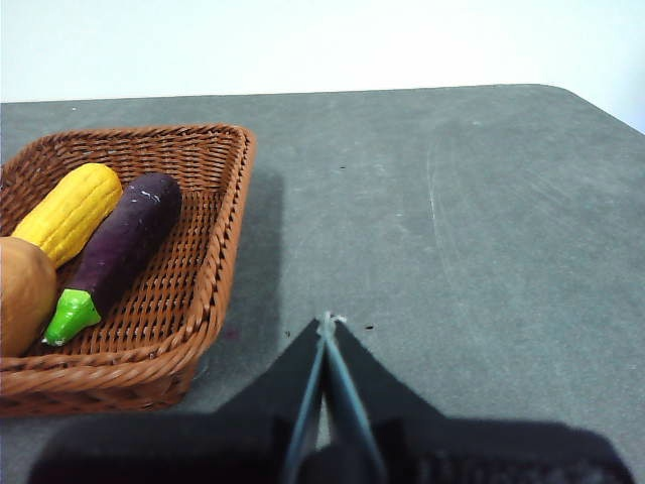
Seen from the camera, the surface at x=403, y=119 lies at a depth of 60.9 cm.
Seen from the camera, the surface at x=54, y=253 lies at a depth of 29.9 cm.
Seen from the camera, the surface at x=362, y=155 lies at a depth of 51.7 cm.
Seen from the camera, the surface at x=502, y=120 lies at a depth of 59.9 cm.
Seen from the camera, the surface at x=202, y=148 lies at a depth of 41.1 cm.
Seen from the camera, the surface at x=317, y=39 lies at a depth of 67.1 cm.
